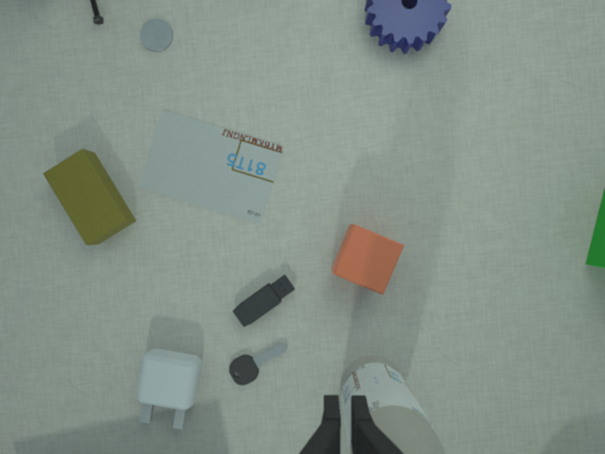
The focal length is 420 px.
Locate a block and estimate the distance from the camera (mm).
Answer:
(89, 197), 269 mm

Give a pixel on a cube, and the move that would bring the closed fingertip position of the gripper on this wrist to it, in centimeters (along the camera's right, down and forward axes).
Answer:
(366, 258), offset (2.2, -5.2, 9.3)

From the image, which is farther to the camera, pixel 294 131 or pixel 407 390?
pixel 294 131

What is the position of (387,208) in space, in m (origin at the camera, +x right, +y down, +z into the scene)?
(0.057, -0.013, 0.280)

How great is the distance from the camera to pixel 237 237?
0.283 meters

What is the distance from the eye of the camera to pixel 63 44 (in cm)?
28.6

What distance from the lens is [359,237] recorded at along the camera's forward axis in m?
0.249

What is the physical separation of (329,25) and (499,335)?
0.234 meters

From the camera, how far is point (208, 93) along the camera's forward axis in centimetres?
28.3

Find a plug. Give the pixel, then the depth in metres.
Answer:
(263, 301), 0.275 metres

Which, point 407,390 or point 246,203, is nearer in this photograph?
point 407,390

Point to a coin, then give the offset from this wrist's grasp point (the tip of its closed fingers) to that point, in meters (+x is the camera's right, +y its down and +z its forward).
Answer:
(156, 34), offset (-0.113, -0.198, 0.126)

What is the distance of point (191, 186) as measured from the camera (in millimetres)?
283

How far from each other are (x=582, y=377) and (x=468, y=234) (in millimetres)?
120

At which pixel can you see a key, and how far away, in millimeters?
(252, 364), 281 millimeters

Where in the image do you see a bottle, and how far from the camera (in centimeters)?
(388,405), 20.4 centimeters

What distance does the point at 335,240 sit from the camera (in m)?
0.281

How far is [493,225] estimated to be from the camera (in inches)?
10.95

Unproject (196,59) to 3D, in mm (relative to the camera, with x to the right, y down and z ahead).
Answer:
(-71, -112, 283)

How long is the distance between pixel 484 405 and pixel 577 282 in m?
0.101

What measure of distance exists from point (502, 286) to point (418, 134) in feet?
0.375

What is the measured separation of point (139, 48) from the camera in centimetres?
28.4
